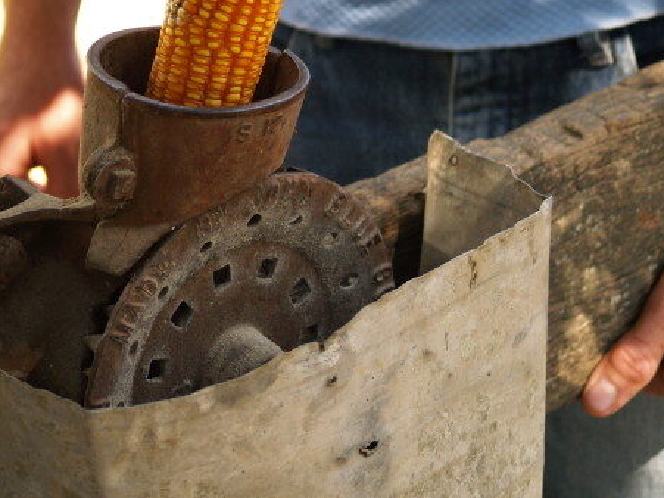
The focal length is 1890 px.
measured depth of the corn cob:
80.3 centimeters
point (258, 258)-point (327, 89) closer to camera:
Point (258, 258)
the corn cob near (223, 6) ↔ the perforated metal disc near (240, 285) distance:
13.1 centimeters
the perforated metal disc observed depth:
85.2 centimeters
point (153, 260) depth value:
81.4 centimeters
